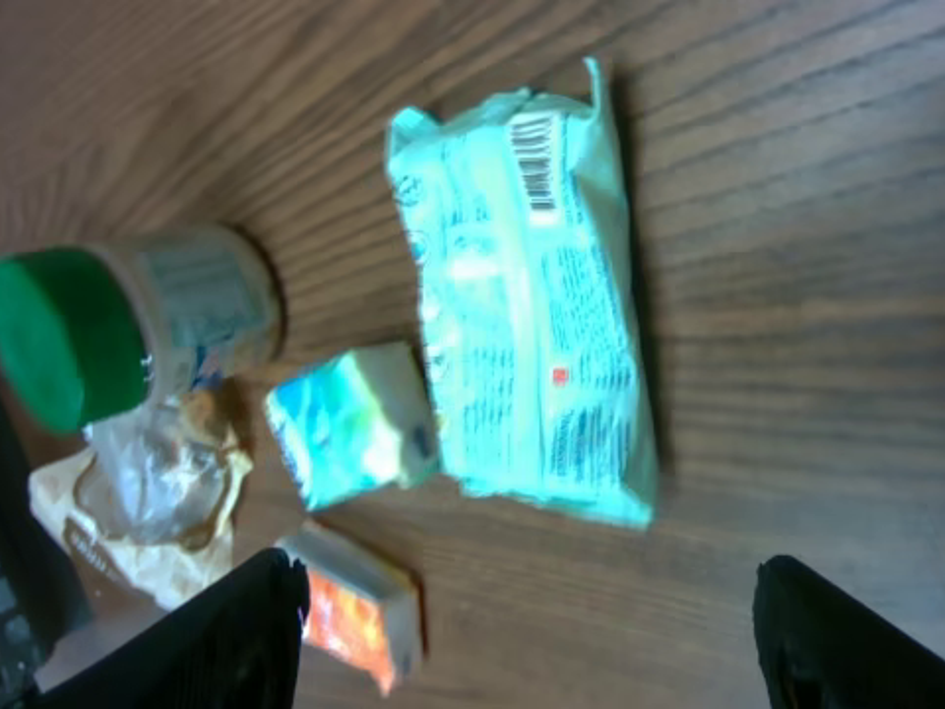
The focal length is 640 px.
Operator: Would the tool's pointing direction hit within 3 centimetres of the teal packet at pixel [506, 174]?
Robot: No
Operator: Give me the fingertip distance to the bottle at pixel [136, 318]. Answer in cm. A rough figure will do. Just the number.
Robot: 20
